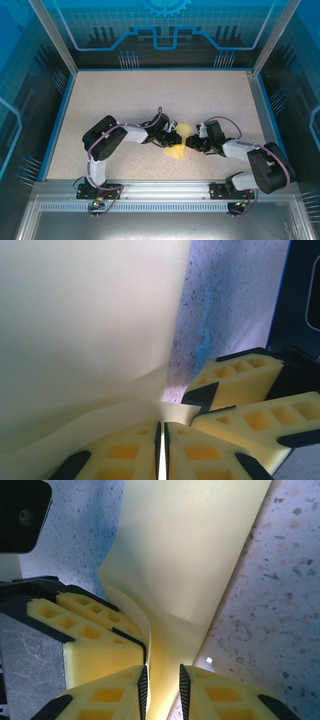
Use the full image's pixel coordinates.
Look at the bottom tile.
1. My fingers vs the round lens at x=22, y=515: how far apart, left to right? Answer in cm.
Left by 7.5 cm.
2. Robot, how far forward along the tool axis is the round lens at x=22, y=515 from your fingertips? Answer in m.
Roughly 0.044 m.
